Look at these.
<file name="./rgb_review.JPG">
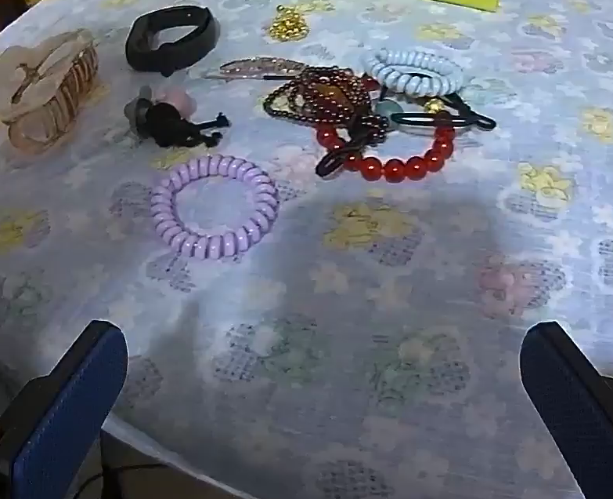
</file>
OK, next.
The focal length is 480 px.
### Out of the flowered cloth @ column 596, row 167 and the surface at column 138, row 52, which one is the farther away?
the surface at column 138, row 52

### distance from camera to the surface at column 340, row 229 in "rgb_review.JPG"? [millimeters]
189 millimetres

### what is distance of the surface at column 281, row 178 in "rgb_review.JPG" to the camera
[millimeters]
207 millimetres

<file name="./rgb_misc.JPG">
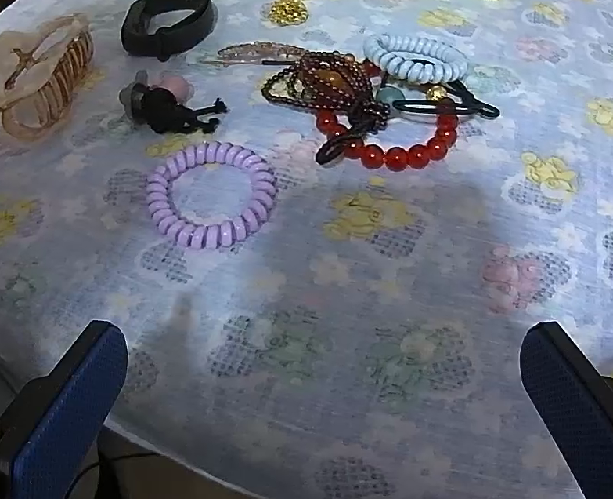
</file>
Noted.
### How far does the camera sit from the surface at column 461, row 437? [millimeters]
135 millimetres

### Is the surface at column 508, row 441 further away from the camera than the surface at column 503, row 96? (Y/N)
N

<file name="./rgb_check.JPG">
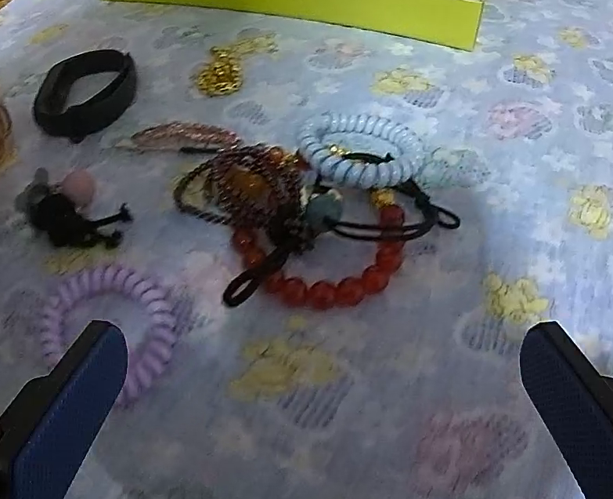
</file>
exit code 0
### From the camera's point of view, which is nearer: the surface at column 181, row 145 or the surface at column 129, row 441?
the surface at column 129, row 441

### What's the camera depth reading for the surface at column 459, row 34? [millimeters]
243 millimetres

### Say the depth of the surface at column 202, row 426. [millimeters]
142 millimetres

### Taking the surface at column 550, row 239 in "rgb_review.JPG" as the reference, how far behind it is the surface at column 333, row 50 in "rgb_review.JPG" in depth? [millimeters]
82 millimetres

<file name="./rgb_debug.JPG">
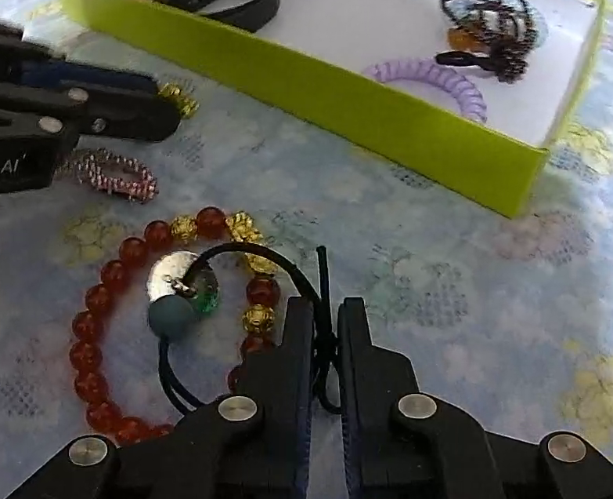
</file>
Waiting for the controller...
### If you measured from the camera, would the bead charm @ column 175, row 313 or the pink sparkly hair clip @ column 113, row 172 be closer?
the bead charm

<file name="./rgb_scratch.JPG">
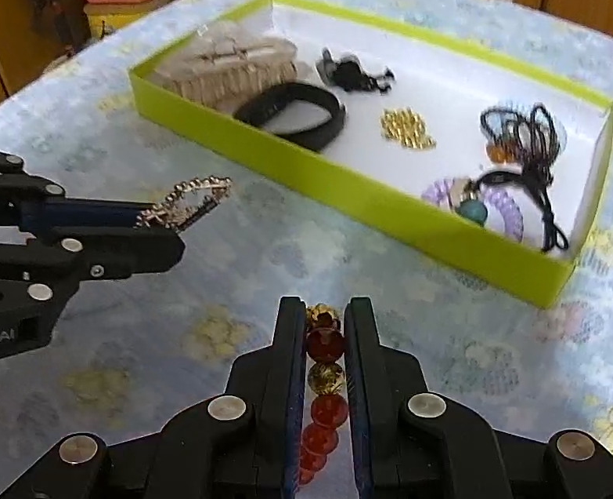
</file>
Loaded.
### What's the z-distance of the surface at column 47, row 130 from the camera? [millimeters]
297 millimetres

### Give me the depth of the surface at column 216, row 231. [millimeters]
236 millimetres

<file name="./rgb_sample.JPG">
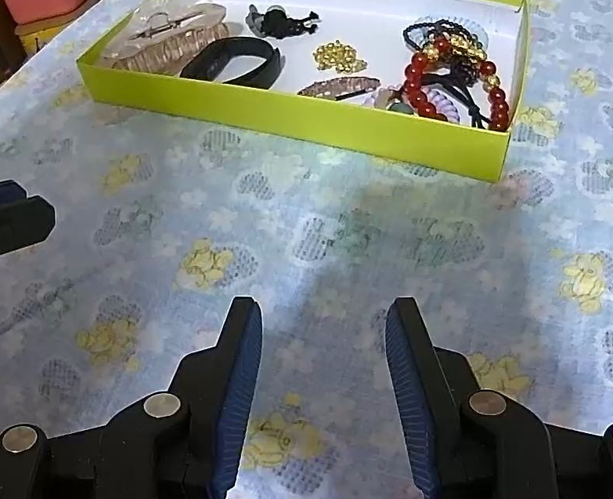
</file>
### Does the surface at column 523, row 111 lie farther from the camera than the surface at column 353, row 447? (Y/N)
Y

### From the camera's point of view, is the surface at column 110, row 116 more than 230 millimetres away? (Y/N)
Y

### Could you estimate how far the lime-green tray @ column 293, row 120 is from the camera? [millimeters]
246 millimetres

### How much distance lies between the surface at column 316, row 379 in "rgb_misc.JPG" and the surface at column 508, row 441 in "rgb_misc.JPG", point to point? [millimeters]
64 millimetres

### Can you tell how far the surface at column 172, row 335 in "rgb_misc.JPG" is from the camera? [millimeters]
159 millimetres

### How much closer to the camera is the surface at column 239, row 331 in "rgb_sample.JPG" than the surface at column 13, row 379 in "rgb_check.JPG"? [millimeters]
43 millimetres

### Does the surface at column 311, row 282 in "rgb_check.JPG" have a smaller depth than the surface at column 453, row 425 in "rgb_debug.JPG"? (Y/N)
N

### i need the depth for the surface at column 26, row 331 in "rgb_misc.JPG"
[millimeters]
160 millimetres

